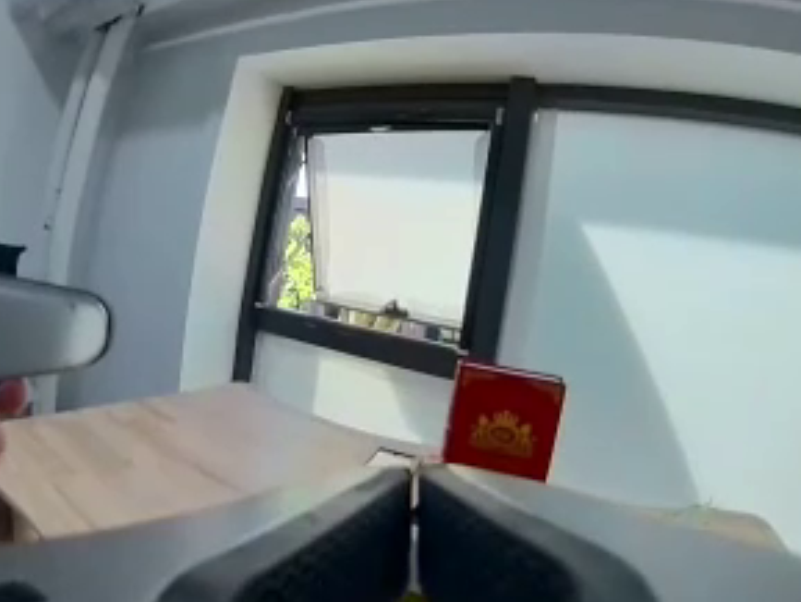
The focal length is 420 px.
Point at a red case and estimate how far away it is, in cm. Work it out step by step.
Location: (500, 414)
Edge pixels: (449, 409), (555, 430)
Size in pixels = √((555 - 449)² + (430 - 409)²) = 108 px
Physical size ≈ 16.9 cm
Distance = focal length × physical size / size in pixels = 420 × 16.9 / 108 = 65.7 cm
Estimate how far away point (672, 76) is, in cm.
99.3
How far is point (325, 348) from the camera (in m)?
1.437
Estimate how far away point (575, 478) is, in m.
1.142
